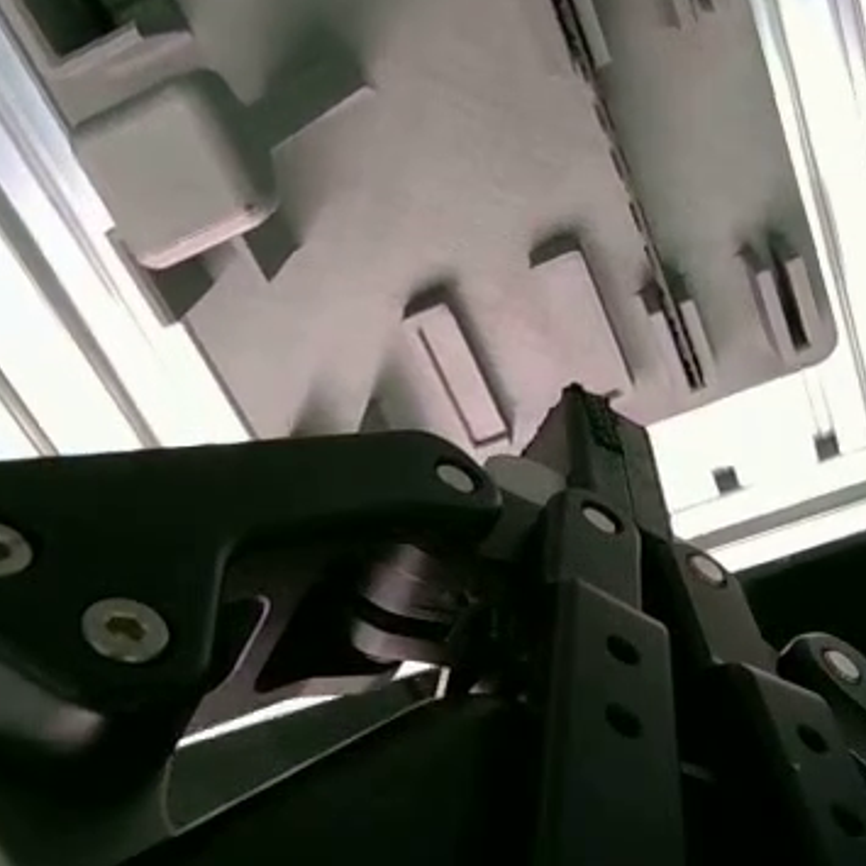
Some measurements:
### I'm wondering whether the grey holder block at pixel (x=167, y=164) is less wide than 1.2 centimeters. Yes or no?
No

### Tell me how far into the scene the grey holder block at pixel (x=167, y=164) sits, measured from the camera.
7.0 inches

